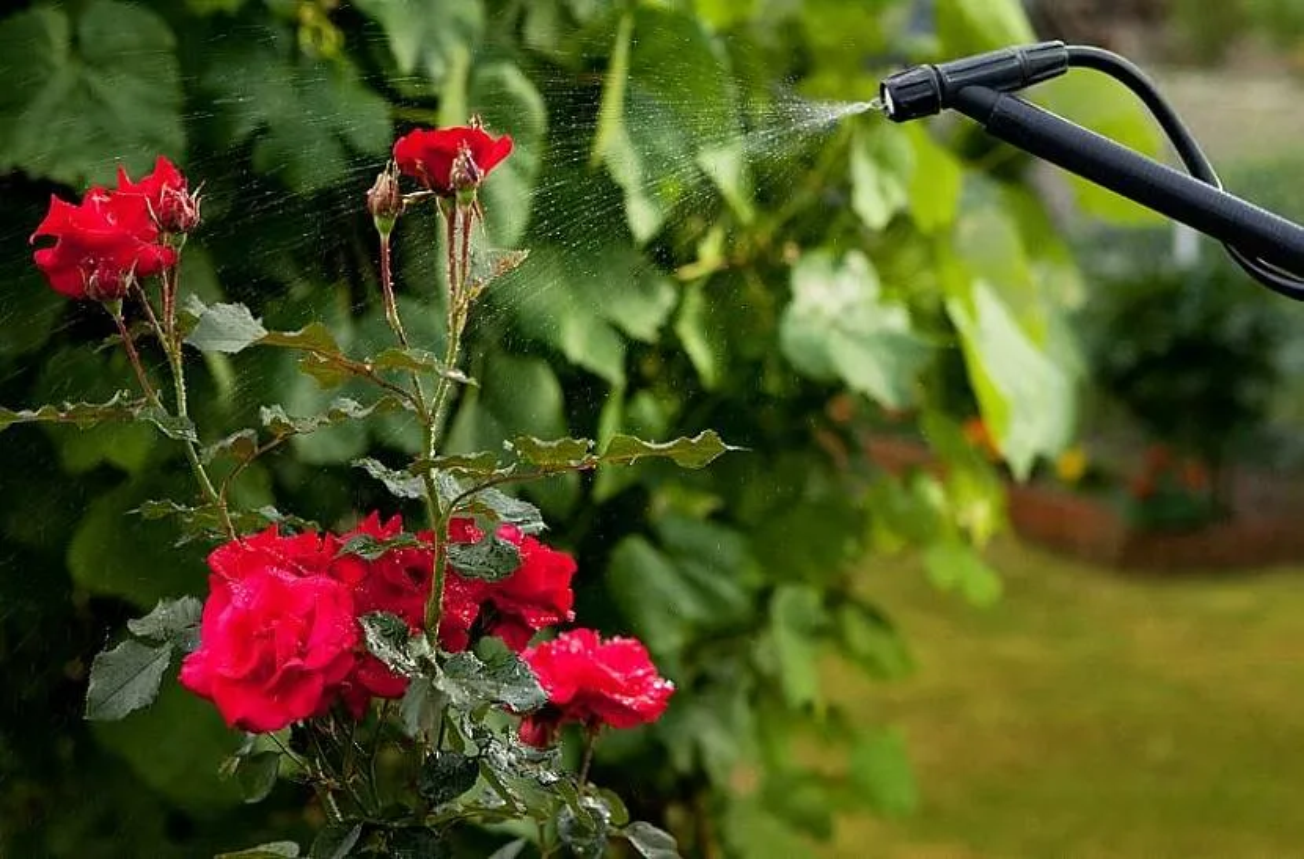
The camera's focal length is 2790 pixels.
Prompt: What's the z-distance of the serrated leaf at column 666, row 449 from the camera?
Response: ~4.0 ft

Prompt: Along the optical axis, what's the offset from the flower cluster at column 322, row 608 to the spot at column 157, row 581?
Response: ~1.9 ft

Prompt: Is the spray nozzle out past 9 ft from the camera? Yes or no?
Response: no

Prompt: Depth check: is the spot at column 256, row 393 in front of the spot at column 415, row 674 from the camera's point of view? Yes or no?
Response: no

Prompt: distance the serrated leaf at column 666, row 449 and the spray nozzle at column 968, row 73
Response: ~0.7 ft

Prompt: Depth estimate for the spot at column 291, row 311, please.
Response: ~5.7 ft

